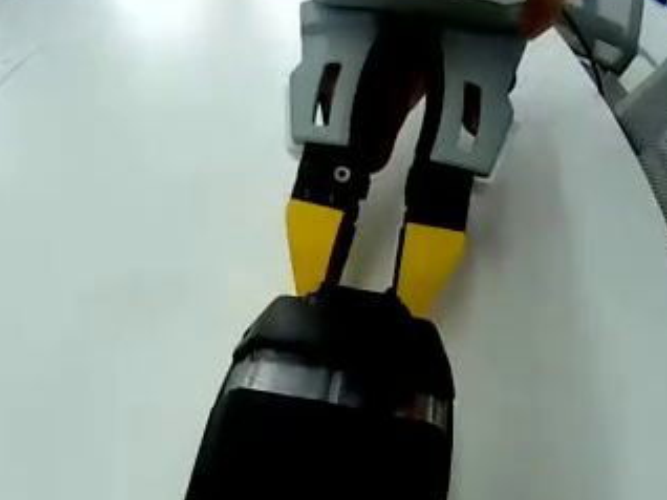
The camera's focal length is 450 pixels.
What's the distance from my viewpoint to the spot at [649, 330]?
185 millimeters
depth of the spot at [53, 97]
312 millimeters
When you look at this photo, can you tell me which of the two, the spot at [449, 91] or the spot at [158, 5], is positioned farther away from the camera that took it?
the spot at [158, 5]
